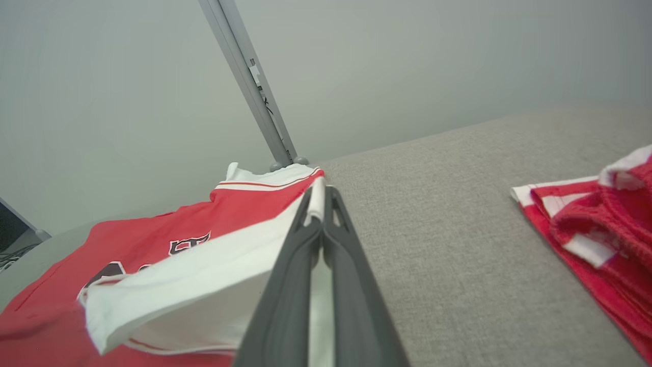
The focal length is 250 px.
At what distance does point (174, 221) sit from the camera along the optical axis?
0.320 metres

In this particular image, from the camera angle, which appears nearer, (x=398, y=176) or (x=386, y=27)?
(x=398, y=176)

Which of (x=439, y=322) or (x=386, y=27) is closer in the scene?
(x=439, y=322)

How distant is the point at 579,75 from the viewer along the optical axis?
0.517 metres

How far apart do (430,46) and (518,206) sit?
1.436 ft

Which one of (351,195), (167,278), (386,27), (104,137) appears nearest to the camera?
(167,278)

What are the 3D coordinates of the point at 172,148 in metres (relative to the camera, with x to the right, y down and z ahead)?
(-0.407, -0.088, 0.665)

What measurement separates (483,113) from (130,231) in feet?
2.371

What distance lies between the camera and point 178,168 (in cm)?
70.0

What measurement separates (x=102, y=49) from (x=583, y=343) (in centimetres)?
83.7

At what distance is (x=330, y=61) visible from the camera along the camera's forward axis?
0.539m

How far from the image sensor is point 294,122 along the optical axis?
24.45 inches

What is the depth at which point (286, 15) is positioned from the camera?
19.52 inches

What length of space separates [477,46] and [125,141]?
2.879ft

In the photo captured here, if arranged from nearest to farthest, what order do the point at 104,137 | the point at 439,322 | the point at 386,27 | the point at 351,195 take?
the point at 439,322, the point at 351,195, the point at 386,27, the point at 104,137

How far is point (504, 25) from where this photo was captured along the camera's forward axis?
481mm

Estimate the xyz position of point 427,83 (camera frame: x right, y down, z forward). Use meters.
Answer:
(0.227, -0.216, 0.551)

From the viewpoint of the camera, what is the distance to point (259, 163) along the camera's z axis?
68.7 centimetres

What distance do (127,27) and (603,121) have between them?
808 mm

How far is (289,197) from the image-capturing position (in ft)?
0.968

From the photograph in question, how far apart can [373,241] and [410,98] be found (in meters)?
0.461

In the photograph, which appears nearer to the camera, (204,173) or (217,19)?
(217,19)

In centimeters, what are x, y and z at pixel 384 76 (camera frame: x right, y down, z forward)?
(13.2, -23.0, 54.9)
